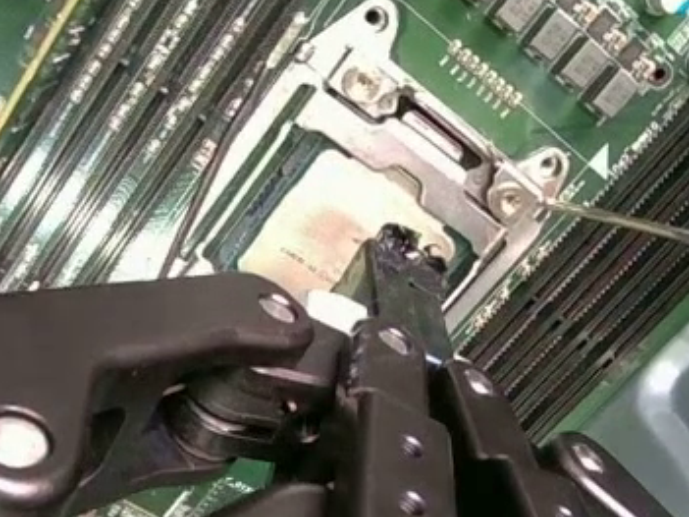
Query: I need to know: is pixel <415, 350> over 200 mm from the camera?
Result: no
Query: I need to know: is pixel <273, 400> over 300 mm from the camera?
Result: no
Query: distance pixel <423, 325> and pixel <444, 185>
[millimetres] Tell me briefly.
Result: Looks like 53 mm.
Query: distance pixel <470, 122> and pixel <373, 498>
[millimetres] Tell me briefly.
Result: Close to 128 mm.
Query: Depth estimate for pixel <423, 325>, please. [millimetres] Tell me briefly.
Result: Maybe 144 mm.
